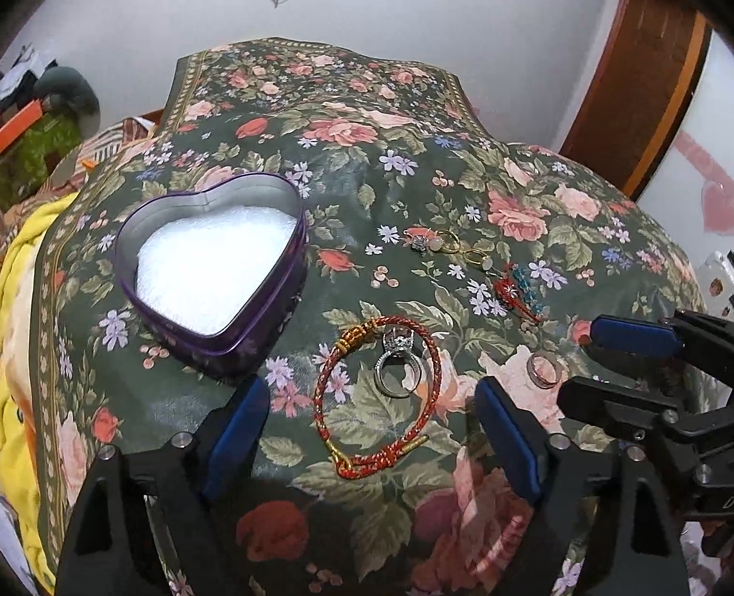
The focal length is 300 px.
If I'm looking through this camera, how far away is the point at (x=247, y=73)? 44.9cm
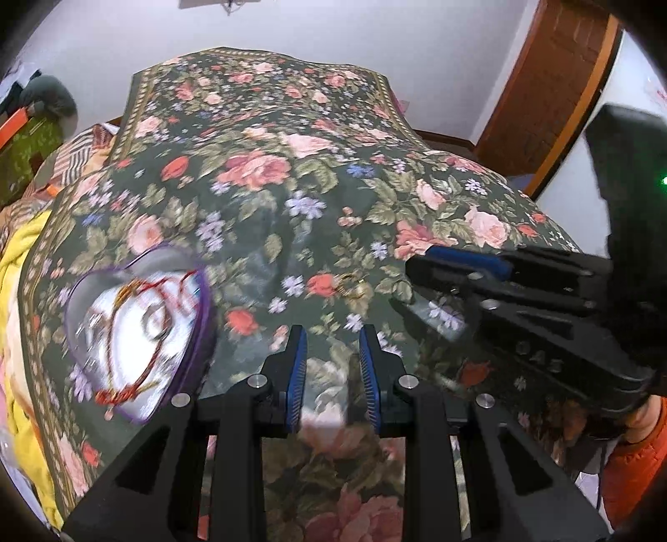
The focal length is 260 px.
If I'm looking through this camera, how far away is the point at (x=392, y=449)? 11.8cm
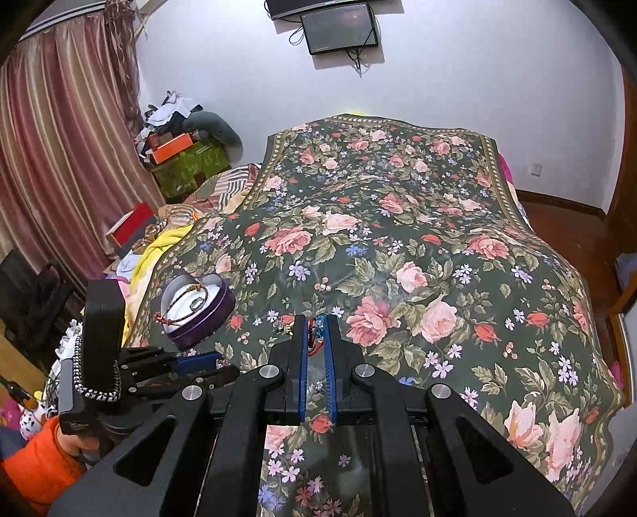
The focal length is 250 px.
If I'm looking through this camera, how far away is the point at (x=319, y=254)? 29.5cm
